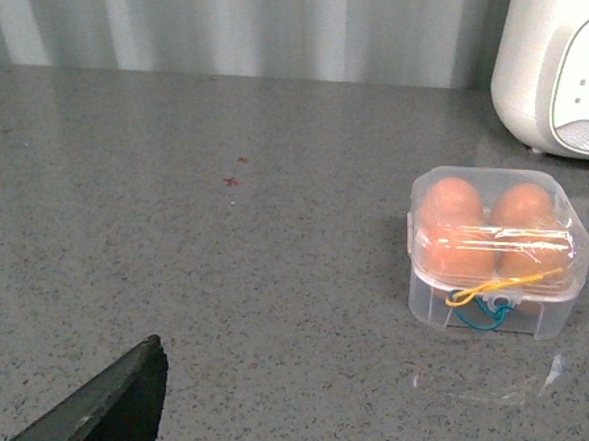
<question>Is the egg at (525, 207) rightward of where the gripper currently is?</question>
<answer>Yes.</answer>
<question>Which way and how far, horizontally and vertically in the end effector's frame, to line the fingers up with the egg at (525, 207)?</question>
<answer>11.2 cm right and 7.6 cm down.</answer>
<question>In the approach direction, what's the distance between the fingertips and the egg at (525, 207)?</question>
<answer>About 22.3 cm.</answer>
